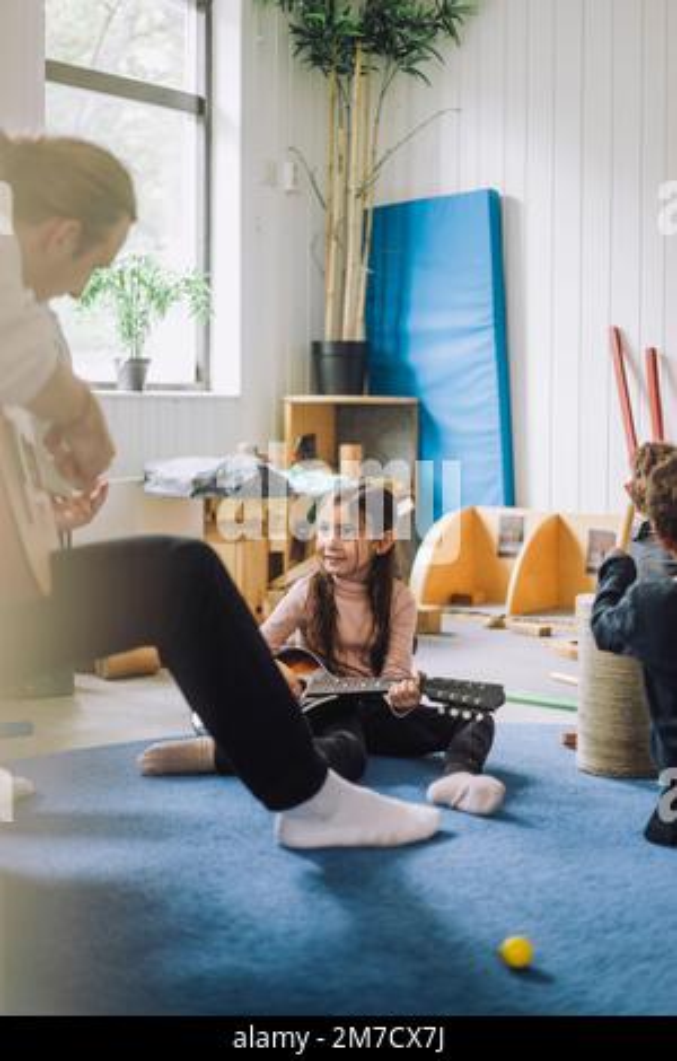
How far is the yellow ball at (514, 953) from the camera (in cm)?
132.7
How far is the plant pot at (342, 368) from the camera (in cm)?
428.1
